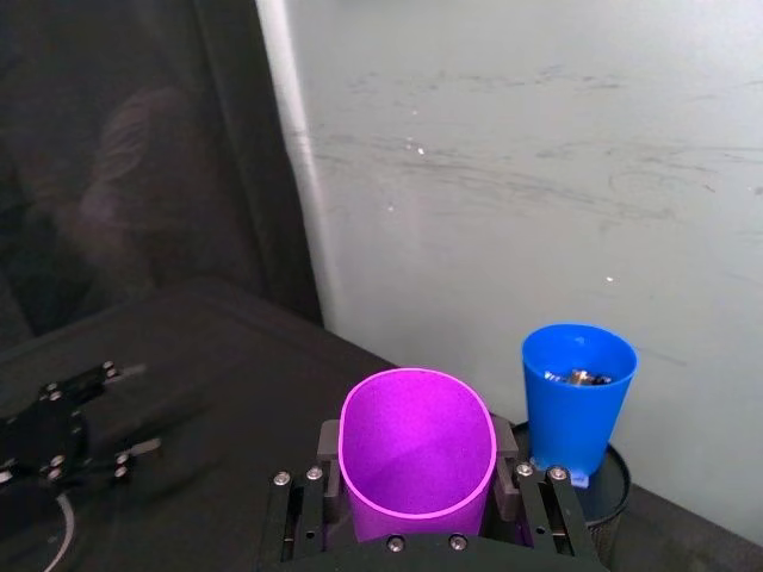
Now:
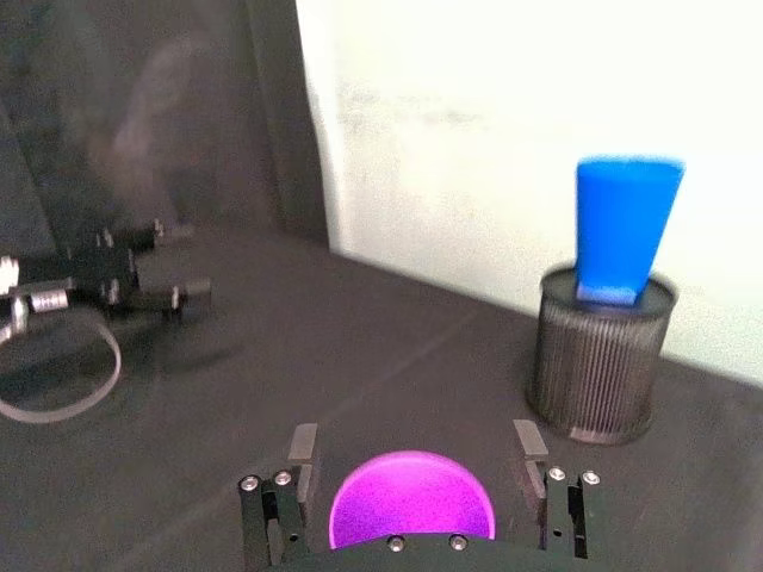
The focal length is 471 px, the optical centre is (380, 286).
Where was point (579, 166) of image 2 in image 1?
[529, 347]
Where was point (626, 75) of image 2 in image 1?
[603, 144]
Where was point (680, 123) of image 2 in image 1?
[659, 197]
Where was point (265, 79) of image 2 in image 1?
[234, 130]
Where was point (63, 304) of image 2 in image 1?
[5, 479]
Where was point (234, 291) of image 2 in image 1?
[204, 385]
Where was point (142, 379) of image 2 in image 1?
[102, 520]
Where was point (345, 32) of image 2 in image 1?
[316, 72]
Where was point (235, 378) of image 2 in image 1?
[196, 517]
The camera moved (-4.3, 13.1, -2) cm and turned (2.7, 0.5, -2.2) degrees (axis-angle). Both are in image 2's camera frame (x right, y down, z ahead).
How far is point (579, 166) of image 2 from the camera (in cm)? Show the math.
In image 1: (529, 347)
Lens distortion: small
With the camera's turn undone = (529, 347) rotated by (-2.7, -0.5, 2.2) degrees = (523, 375)
Shift in y = 375 - 166 = 209 px
Pixels from centre = 375 - 286 = 89 px
Depth = (focal length × move down - pixels from centre × move ahead) / shift = (471 × 13.1 - 89 × (-2)) / 209 = (6170.1 - (-178)) / 209 = 6348.1 / 209 = 30.4 cm
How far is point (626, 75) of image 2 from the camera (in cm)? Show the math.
In image 1: (603, 144)
Lens distortion: small
With the camera's turn undone = (603, 144) rotated by (-2.7, -0.5, 2.2) degrees = (600, 177)
Shift in y = 177 - 75 = 102 px
Pixels from centre = 177 - 286 = -109 px
Depth = (focal length × move down - pixels from centre × move ahead) / shift = (471 × 13.1 - (-109) × (-2)) / 102 = (6170.1 - 218) / 102 = 5952.1 / 102 = 58.4 cm
